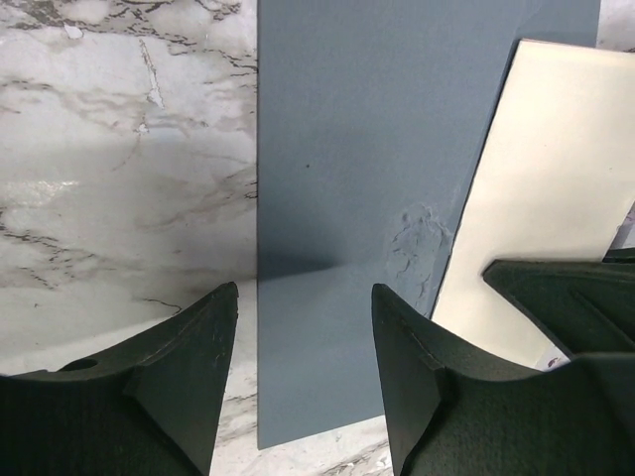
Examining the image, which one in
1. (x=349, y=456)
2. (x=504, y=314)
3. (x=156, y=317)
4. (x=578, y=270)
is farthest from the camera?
(x=349, y=456)

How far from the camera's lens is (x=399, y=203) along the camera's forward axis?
16.1 centimetres

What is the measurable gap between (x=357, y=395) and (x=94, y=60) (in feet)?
0.630

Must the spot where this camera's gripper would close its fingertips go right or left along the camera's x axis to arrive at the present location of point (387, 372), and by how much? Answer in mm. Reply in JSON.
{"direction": "right", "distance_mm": 26}

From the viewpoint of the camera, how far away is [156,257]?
0.441 ft

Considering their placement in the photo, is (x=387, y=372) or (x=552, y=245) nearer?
(x=387, y=372)

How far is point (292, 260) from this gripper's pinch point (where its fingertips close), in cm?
1.4

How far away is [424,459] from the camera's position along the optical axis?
7.6 centimetres

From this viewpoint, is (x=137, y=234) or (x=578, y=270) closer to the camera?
(x=137, y=234)

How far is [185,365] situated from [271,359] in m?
0.090

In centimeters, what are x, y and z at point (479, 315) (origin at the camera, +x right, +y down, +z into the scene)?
(8.7, 4.0, 21.1)

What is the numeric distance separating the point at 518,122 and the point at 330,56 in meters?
0.087

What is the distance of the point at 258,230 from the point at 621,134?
0.155 meters

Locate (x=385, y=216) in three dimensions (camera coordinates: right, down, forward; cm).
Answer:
(2.7, -1.1, 16.2)

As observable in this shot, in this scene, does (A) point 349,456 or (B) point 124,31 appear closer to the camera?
(B) point 124,31

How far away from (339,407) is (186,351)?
0.146 m

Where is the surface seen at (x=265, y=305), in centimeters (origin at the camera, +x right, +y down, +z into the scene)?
(-2.3, 2.6, 16.2)

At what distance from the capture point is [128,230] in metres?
0.126

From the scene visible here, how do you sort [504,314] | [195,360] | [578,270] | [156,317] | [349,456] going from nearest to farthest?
[195,360]
[156,317]
[578,270]
[504,314]
[349,456]

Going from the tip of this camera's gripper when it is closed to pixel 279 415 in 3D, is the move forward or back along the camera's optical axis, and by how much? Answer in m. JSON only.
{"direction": "forward", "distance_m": 0.051}

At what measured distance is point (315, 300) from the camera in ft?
0.558

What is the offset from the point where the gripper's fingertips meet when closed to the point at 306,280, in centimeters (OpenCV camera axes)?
(0.1, -0.3, 1.4)

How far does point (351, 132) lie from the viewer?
13.8 centimetres

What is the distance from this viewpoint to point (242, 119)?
0.123m

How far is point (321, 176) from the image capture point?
14.2 cm

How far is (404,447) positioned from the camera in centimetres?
9.1

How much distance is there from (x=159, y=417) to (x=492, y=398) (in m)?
0.064
